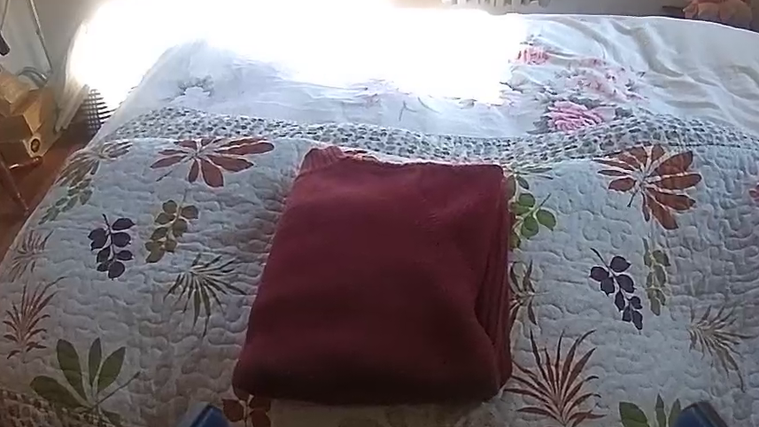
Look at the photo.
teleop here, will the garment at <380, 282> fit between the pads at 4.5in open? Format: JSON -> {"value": false}
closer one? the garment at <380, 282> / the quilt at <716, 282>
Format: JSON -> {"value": "garment"}
